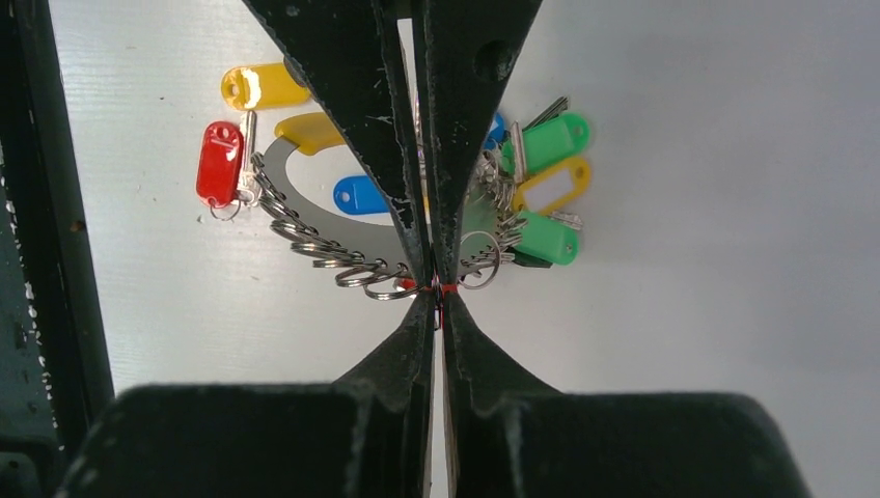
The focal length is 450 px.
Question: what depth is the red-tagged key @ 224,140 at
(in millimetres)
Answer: Approximately 245 mm.

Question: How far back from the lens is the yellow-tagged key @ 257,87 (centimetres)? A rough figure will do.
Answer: 24 cm.

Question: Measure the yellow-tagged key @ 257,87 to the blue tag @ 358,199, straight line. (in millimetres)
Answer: I get 79 mm.

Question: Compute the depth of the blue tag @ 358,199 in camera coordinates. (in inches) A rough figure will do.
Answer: That's 10 in.

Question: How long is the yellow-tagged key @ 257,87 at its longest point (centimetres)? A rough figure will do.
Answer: It measures roughly 4 cm.

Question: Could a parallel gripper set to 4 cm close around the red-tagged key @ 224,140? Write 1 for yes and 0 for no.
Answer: 1

